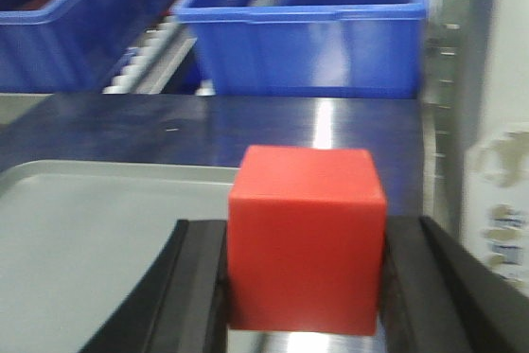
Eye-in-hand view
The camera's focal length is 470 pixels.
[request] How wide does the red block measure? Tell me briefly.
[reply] Just about 3.2 centimeters.
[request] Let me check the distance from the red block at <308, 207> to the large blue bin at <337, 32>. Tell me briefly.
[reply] Around 54.4 centimeters, point to point.
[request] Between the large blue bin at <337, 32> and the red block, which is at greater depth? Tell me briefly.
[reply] The large blue bin, it's more distant.
